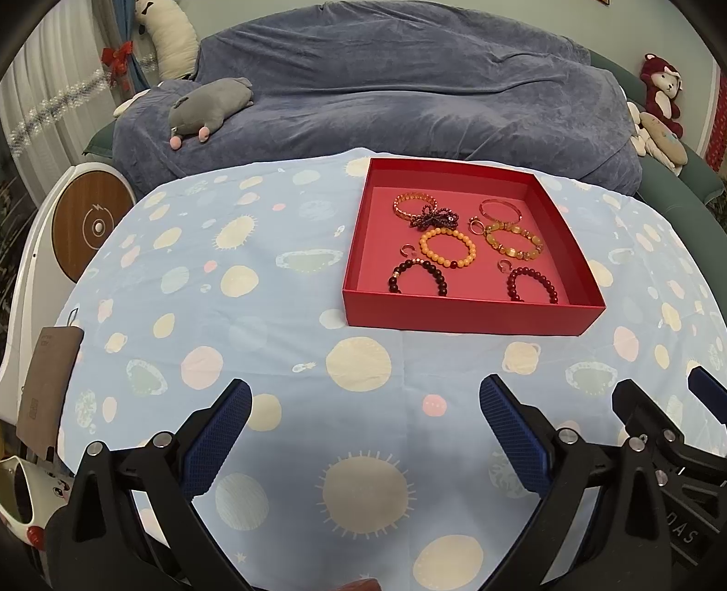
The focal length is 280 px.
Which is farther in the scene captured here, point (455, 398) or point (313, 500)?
point (455, 398)

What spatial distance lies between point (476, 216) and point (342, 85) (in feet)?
3.466

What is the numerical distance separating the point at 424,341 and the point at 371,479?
0.124 meters

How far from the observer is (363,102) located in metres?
0.840

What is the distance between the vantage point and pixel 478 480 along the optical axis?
0.164 meters

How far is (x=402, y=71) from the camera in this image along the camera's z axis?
0.917 metres

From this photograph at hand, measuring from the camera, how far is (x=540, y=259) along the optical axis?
0.956 feet

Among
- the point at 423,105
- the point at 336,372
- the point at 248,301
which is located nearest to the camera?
the point at 336,372

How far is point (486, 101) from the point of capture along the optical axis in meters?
0.907

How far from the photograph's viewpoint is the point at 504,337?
0.237 meters

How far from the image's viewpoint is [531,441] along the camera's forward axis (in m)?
0.066

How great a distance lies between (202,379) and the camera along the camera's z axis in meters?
0.224

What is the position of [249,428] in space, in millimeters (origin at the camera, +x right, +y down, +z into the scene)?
(-93, 108, 198)

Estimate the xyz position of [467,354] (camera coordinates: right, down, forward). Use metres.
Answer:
(0.090, 0.051, 0.230)

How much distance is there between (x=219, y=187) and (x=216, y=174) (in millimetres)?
72

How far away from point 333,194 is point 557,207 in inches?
14.23

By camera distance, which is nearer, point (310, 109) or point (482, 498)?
point (482, 498)

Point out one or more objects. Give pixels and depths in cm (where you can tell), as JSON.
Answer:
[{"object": "orange bead bracelet", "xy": [448, 248]}, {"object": "red tray", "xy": [459, 313], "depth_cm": 21.8}, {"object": "grey plush", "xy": [211, 107], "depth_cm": 76.8}, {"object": "thin gold bangle", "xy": [501, 210]}, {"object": "yellow stone bracelet", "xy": [512, 241]}, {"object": "blue blanket", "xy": [386, 89], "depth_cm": 96.2}]
